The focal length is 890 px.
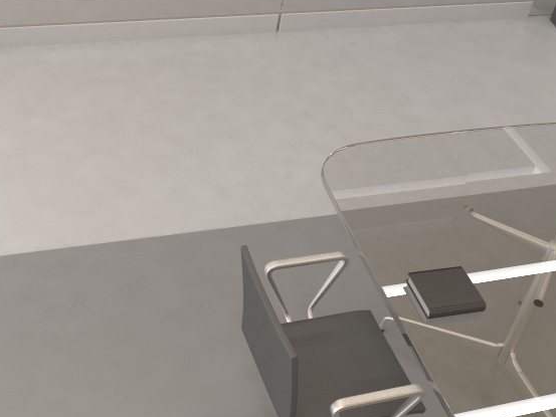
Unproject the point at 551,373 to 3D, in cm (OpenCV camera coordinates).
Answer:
(75, 45, 250)

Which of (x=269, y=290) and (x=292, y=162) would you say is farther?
(x=292, y=162)

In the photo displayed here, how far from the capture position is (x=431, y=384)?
2.42m

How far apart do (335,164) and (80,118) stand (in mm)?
1678

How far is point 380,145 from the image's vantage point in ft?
10.5

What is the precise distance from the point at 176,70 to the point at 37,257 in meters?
1.56

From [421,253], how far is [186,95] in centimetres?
209

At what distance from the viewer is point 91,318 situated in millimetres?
3324

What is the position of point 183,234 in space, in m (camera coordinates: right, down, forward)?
(-0.40, 0.11, 3.75)

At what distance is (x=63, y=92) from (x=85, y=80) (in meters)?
0.16

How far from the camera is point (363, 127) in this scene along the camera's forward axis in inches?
179

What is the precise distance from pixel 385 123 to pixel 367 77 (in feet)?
1.38

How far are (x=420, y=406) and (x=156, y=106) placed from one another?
2282 millimetres

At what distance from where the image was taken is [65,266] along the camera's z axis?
3502mm

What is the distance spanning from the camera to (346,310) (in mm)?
3557

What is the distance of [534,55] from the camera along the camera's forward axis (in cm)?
538

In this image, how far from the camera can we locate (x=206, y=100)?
4.52 meters

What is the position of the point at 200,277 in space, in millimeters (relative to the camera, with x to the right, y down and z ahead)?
(-311, 278, 3570)

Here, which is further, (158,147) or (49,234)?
(158,147)

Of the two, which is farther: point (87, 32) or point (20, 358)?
point (87, 32)

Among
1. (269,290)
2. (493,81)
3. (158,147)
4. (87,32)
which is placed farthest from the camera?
(493,81)

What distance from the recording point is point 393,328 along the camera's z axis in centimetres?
352

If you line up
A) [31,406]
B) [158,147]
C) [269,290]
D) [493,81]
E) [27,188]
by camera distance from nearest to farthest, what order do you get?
[31,406], [269,290], [27,188], [158,147], [493,81]
